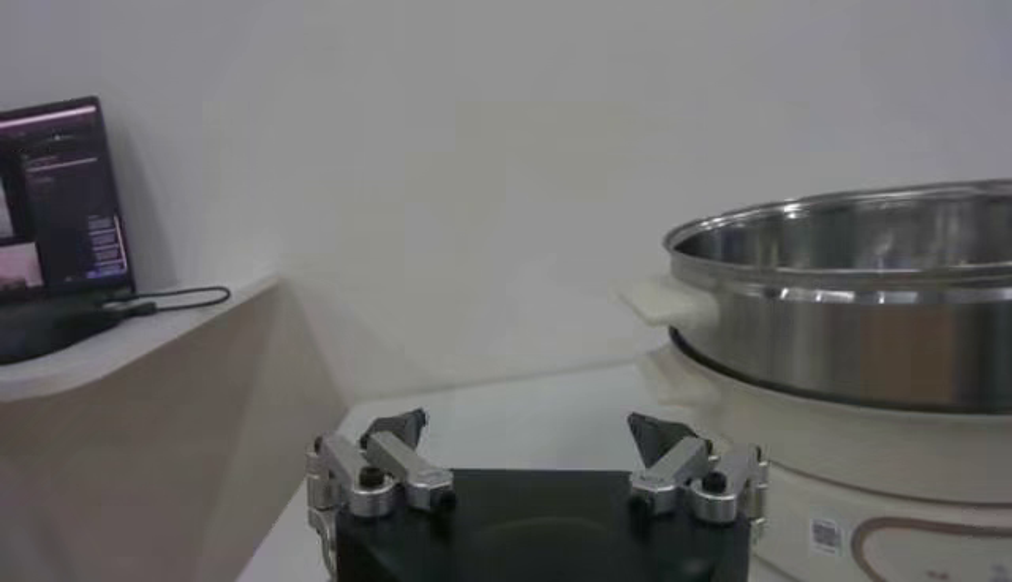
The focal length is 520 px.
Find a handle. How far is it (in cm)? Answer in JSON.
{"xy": [666, 302], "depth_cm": 35.3}
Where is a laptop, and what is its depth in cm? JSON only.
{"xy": [65, 260], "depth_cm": 70.6}
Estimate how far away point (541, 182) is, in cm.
67.7
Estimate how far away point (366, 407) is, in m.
0.733
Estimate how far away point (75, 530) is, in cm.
85.2
